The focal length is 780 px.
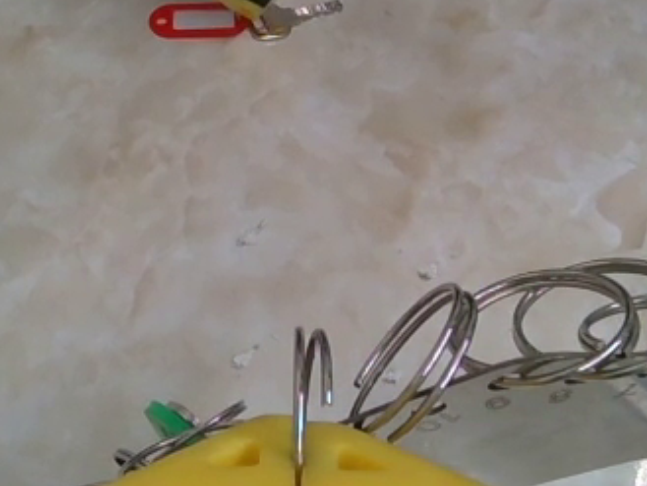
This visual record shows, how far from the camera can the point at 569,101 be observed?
371 mm

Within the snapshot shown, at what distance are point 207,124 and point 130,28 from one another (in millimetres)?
72

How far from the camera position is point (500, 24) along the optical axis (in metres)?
0.396

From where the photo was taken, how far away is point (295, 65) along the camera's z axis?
36.5 cm

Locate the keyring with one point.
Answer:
(620,325)

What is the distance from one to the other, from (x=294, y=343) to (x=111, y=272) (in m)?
0.076

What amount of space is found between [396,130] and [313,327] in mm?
106

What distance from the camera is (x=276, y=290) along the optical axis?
30.1 cm

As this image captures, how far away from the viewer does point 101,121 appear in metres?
0.335

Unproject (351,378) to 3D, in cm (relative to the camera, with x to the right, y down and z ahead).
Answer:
(1.0, 4.9, 28.5)

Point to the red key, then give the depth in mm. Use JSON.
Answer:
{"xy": [199, 20], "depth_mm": 370}

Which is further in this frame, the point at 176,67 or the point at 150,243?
the point at 176,67

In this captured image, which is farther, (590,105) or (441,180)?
(590,105)

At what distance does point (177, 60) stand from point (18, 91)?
74mm

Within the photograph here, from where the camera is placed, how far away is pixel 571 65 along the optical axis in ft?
1.262

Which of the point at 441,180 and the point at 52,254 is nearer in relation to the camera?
the point at 52,254

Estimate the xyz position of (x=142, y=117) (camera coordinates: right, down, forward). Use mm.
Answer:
(-81, -56, 339)

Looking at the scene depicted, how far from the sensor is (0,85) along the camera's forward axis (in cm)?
33.9

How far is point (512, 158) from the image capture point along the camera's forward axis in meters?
0.349
